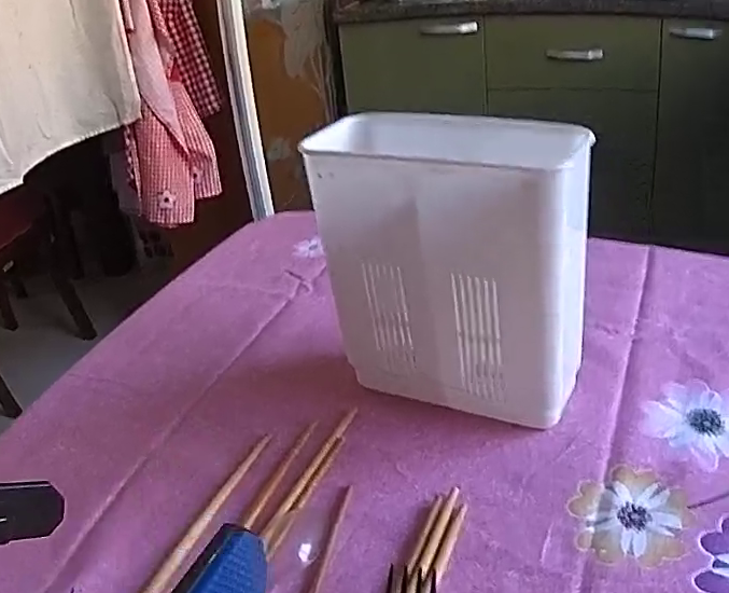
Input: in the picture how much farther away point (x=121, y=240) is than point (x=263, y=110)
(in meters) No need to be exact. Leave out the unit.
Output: 0.9
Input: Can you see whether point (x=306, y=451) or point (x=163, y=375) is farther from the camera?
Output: point (x=163, y=375)
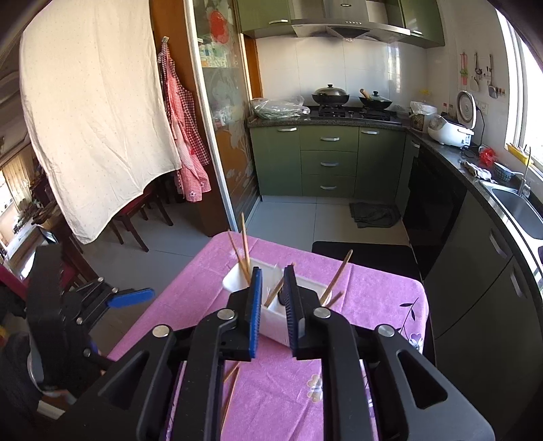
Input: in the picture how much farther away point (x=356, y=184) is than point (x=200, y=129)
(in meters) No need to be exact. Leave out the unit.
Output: 0.6
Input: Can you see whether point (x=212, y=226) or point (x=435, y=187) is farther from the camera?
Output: point (x=212, y=226)
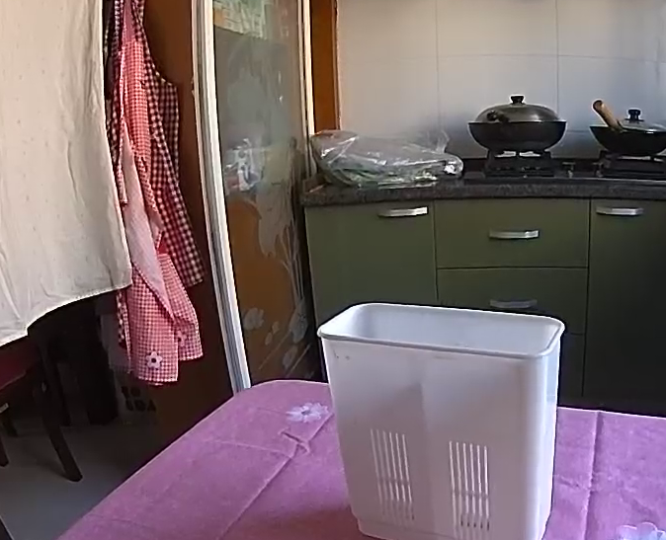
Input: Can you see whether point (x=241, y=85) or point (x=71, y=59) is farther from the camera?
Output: point (x=241, y=85)
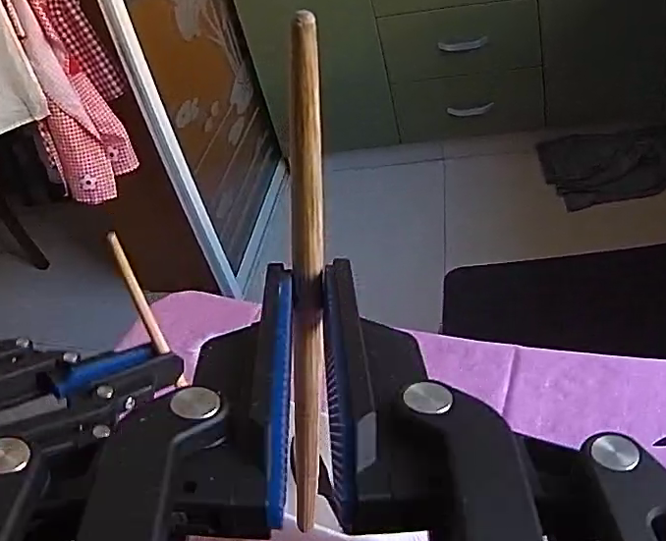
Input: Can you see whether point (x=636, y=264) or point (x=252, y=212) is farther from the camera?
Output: point (x=252, y=212)
